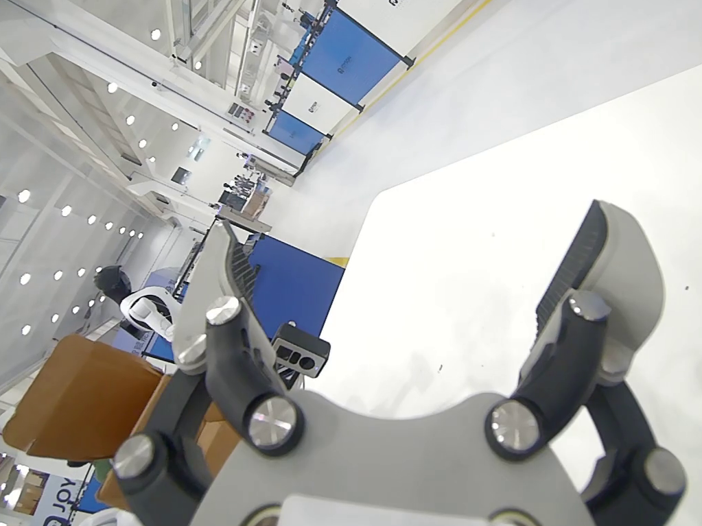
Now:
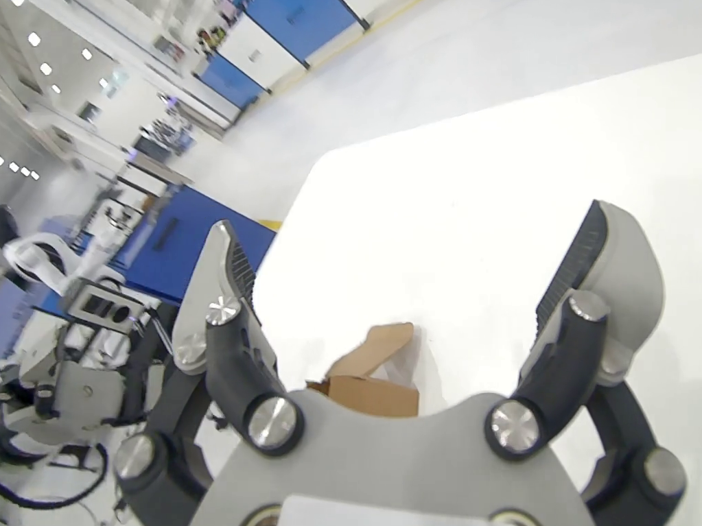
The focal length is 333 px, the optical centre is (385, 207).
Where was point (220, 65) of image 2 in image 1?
[285, 119]
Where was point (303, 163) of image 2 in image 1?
[365, 199]
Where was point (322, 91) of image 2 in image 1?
[376, 129]
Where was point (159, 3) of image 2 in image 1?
[229, 74]
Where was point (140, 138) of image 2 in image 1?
[225, 193]
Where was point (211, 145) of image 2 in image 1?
[284, 191]
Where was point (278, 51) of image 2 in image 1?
[333, 100]
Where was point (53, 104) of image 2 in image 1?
[151, 173]
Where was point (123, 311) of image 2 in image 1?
hidden
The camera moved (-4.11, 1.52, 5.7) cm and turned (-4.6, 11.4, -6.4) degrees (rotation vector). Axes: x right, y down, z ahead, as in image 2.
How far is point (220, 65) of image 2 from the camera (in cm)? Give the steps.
Match in image 1: (285, 119)
Lens distortion: small
Without the rotation = (285, 119) rotated by (4.6, -11.4, 6.4) degrees = (217, 65)
Parallax in x = 217 - 220 = -3 px, too small to triangulate
Depth by eye ≈ 496.7 cm
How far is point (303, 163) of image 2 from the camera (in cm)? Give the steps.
Match in image 1: (365, 199)
Lens distortion: small
Without the rotation = (365, 199) rotated by (4.6, -11.4, 6.4) degrees = (299, 165)
Parallax in x = 299 - 303 = -4 px, too small to triangulate
Depth by eye ≈ 283.0 cm
